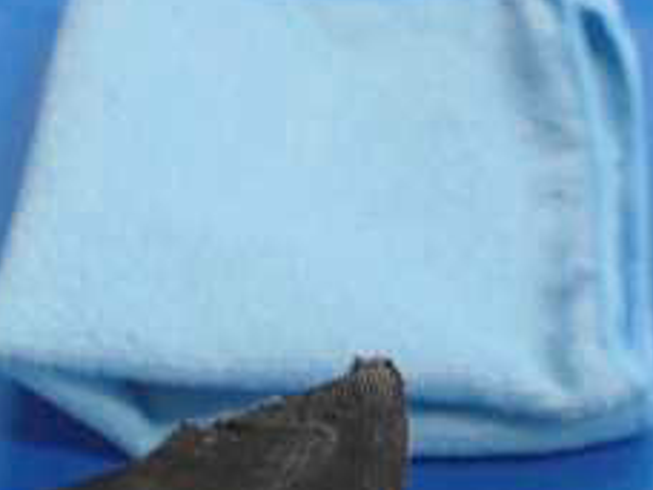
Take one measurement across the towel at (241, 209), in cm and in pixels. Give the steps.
Physical span ≈ 14.7 cm
Endpoints: (14, 223), (645, 185)
Apparent span = √((645 − 14)² + (223 − 185)²) = 632 px
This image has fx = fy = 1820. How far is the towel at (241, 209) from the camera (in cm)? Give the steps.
Depth = focal length × physical span / apparent span = 1820 × 14.7 / 632 = 42.3 cm
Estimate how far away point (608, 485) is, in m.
0.388
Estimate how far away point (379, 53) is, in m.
0.458
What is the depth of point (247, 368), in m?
0.374
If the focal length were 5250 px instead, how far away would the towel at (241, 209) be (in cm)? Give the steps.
Depth = focal length × physical span / apparent span = 5250 × 14.7 / 632 = 122.1 cm
